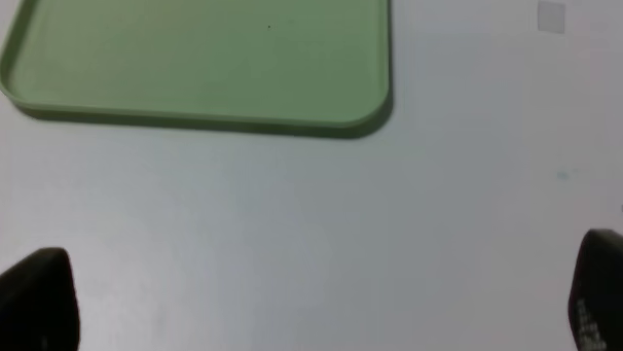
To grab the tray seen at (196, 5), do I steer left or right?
Left
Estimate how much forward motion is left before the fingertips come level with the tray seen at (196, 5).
Approximately 340 mm
